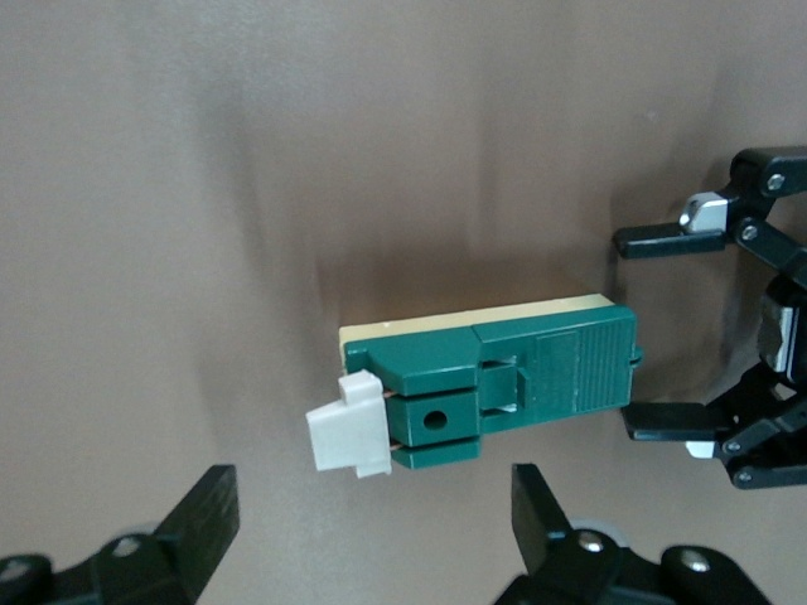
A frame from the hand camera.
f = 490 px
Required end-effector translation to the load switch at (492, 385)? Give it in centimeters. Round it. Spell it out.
right: four centimetres / up: two centimetres / forward: three centimetres
